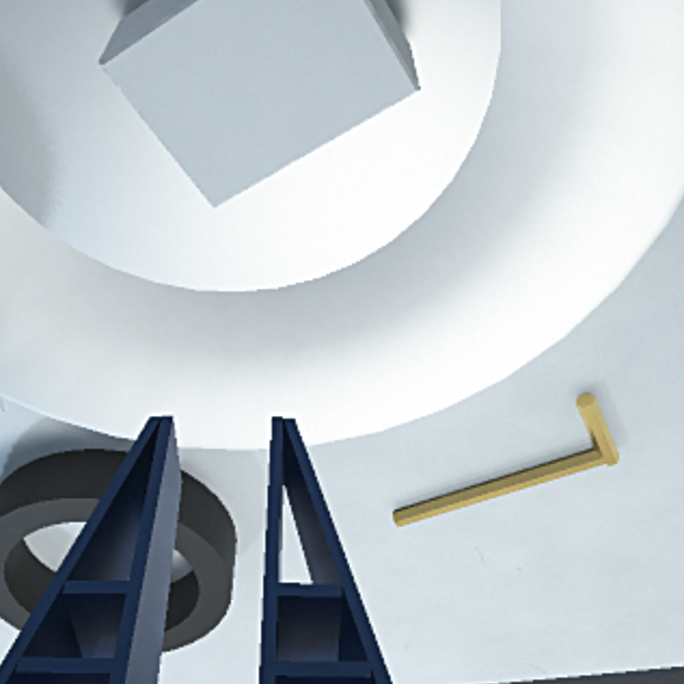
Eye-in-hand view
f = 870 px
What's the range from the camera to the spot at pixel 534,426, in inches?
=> 12.6
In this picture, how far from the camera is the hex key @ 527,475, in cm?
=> 33.0
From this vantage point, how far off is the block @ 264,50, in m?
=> 0.195
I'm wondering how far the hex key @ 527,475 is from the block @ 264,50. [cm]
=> 19.8
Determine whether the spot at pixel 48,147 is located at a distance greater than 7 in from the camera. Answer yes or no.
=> yes
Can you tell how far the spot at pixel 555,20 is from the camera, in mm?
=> 220
